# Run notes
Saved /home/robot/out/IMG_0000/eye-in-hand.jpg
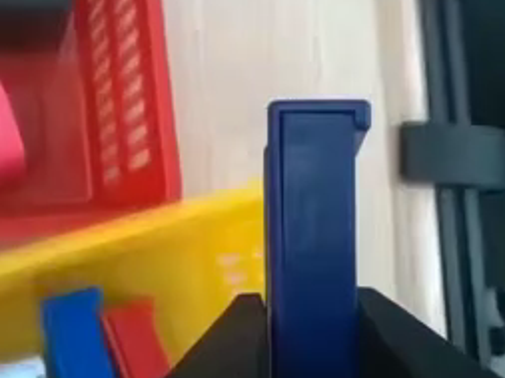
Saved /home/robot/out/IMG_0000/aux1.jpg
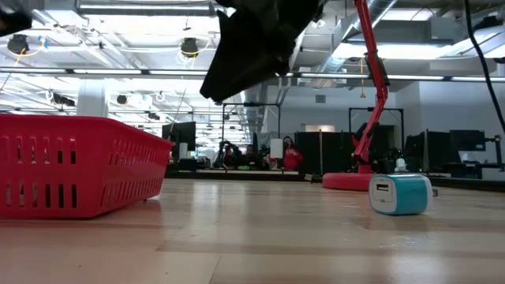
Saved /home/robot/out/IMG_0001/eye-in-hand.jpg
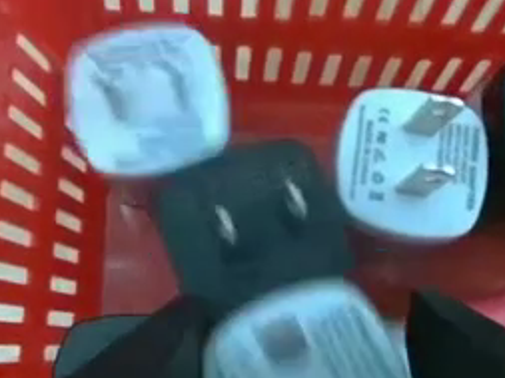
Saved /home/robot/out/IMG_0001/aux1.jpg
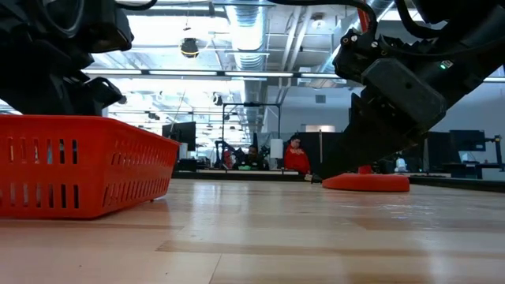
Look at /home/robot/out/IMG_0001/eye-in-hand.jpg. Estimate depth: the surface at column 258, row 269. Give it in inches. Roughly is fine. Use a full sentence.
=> The surface at column 258, row 269 sits 5 in from the camera.
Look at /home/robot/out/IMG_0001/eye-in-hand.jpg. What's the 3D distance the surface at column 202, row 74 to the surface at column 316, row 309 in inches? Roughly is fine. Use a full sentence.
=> Measured point to point, the surface at column 202, row 74 and the surface at column 316, row 309 are 2 in apart.
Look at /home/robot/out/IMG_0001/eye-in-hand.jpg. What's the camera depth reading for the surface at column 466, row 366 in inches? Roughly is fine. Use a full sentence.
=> From where the picture was taken, the surface at column 466, row 366 is about 3 in away.
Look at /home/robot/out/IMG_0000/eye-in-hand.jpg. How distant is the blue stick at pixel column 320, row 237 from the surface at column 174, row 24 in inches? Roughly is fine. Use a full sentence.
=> Going straight from the surface at column 174, row 24 to the blue stick at pixel column 320, row 237 covers 6 in.
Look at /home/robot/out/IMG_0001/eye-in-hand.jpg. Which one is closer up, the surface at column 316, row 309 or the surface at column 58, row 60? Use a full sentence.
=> When the surface at column 316, row 309 and the surface at column 58, row 60 are compared by distance to the camera, the closer is the surface at column 316, row 309.
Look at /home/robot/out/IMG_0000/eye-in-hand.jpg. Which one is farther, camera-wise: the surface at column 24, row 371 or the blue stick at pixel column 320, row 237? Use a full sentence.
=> Given the surface at column 24, row 371 and the blue stick at pixel column 320, row 237, the farther one from the lens is the surface at column 24, row 371.
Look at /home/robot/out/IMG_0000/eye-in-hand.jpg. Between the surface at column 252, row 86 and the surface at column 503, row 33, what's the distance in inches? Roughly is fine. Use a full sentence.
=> The real-world distance between the surface at column 252, row 86 and the surface at column 503, row 33 is approximately 21 in.
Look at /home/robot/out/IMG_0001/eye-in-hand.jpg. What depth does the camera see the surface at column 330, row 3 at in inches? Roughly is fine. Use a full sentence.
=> Looking through the camera, the surface at column 330, row 3 is about 5 in away.
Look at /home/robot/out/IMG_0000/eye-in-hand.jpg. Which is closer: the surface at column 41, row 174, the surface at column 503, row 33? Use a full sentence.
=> When the surface at column 41, row 174 and the surface at column 503, row 33 are compared by distance to the camera, the closer is the surface at column 41, row 174.
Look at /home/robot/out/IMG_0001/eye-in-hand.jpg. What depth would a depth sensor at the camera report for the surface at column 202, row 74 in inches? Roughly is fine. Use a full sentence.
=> From where the picture was taken, the surface at column 202, row 74 is about 5 in away.
